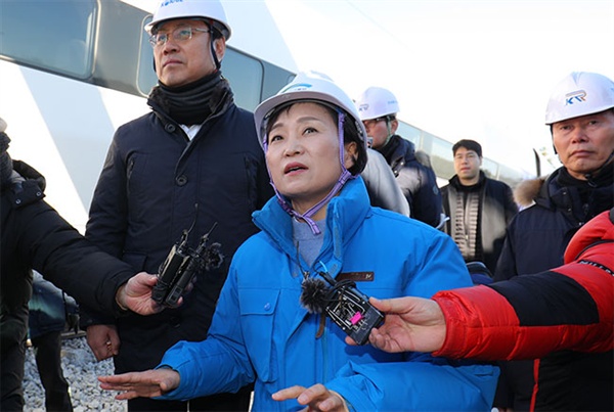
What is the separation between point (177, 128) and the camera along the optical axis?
2.55 metres

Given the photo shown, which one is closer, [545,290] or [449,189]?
[545,290]

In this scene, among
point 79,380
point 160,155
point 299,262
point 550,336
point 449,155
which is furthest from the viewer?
point 449,155

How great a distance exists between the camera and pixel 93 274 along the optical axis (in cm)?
218

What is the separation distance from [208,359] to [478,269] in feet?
4.21

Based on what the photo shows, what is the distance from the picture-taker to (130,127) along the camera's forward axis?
266cm

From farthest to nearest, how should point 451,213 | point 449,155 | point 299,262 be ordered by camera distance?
point 449,155
point 451,213
point 299,262

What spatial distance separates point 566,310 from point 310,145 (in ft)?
2.98

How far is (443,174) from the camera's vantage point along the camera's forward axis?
11.9 metres

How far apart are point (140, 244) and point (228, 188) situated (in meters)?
0.47

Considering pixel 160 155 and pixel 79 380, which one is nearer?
pixel 160 155

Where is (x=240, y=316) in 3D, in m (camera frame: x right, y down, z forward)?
(-0.22, 0.37, 1.88)

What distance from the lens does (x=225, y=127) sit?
2.61 m

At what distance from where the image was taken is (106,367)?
4988 mm

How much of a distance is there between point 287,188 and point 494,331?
81cm

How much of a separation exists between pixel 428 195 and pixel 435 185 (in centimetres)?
19

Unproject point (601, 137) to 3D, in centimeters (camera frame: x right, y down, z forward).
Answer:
(135, -31, 257)

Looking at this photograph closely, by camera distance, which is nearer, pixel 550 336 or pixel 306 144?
pixel 550 336

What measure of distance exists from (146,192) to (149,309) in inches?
25.2

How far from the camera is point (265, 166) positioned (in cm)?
259

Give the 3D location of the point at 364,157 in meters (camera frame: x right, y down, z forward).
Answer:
(0.21, -0.17, 2.02)

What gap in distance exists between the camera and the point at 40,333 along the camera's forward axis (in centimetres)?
368

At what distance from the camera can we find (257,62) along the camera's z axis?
20.8ft
